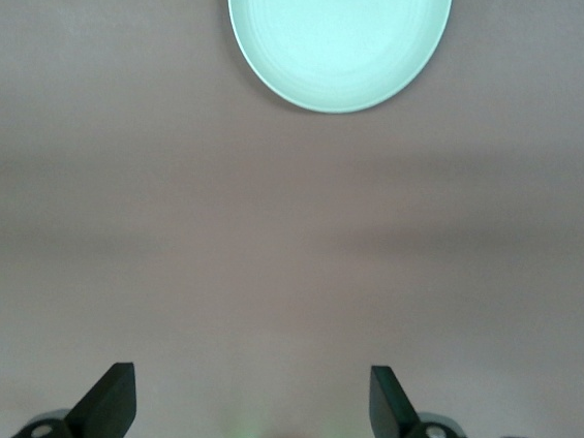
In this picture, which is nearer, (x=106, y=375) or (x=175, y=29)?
(x=106, y=375)

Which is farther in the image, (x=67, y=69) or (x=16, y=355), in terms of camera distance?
(x=16, y=355)

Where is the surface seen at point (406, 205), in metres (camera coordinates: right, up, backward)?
(0.143, 0.017, -0.505)

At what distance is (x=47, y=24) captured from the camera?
1.419 ft

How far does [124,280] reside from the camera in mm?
541

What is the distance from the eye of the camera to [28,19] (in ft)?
1.414

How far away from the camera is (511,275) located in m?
0.538

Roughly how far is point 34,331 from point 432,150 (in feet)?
1.986

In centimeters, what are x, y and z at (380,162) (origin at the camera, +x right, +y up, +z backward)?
(10.7, 6.8, -48.6)

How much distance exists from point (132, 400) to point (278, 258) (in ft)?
1.272

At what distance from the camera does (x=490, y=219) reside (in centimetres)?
51.1

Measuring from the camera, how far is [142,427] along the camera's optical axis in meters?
0.635

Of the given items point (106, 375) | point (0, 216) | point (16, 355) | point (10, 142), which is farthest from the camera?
point (16, 355)

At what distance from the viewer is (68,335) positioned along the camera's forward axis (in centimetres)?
57.3

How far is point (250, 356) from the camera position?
585 millimetres

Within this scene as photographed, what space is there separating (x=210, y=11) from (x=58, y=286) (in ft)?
1.353

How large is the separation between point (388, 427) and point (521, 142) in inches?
18.02

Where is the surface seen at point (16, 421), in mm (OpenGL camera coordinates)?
(-452, -333, -630)

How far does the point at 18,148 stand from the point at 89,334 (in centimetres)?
27.5

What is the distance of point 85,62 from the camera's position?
0.446 metres

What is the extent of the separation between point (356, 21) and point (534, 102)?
0.741ft

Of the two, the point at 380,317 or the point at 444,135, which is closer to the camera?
the point at 444,135

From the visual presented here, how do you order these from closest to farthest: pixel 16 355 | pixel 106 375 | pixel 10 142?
pixel 106 375
pixel 10 142
pixel 16 355
